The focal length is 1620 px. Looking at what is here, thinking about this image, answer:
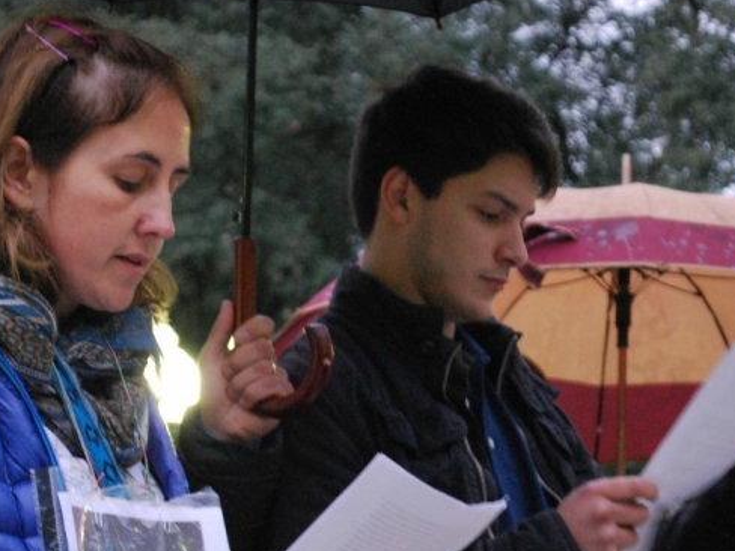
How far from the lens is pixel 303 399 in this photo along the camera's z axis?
2335mm

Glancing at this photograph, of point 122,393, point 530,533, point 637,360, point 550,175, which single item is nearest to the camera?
point 122,393

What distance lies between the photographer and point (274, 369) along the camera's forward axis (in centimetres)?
230

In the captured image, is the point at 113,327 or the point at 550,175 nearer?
the point at 113,327

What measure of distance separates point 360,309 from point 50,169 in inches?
36.3

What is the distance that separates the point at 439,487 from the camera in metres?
2.62

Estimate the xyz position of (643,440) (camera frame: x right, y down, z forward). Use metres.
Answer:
(0.71, 0.43, 4.22)

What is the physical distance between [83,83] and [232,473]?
2.15ft

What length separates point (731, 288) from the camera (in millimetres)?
3955

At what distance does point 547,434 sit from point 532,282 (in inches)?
12.3

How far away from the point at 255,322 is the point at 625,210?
1.41m

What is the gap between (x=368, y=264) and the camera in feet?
9.58

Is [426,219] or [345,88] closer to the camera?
[426,219]

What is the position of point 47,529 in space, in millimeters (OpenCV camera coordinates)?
(-347, 276, 1741)

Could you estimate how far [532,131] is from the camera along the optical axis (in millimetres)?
2959

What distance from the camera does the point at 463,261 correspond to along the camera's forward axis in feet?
9.23

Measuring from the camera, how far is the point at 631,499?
8.39ft

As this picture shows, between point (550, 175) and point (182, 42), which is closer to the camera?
point (550, 175)

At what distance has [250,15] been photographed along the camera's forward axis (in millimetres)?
2590

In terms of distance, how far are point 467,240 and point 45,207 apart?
104 centimetres

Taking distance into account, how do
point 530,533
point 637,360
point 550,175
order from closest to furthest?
point 530,533
point 550,175
point 637,360

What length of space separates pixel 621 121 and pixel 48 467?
8051mm

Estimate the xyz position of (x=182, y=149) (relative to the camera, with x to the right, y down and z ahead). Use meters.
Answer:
(-0.24, -0.16, 2.08)
